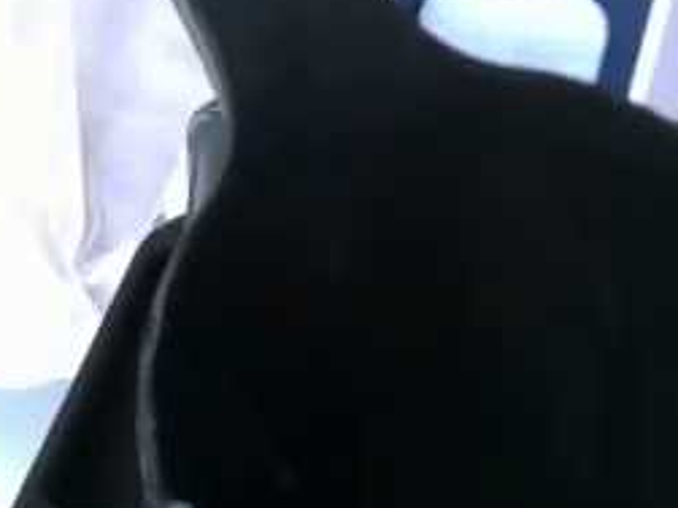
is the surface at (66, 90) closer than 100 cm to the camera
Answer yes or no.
yes
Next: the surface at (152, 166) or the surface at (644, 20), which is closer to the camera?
the surface at (644, 20)
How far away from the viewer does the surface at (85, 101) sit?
48.8 cm
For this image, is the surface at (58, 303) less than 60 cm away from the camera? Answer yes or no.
yes
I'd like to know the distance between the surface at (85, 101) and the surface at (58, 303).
11.7 cm
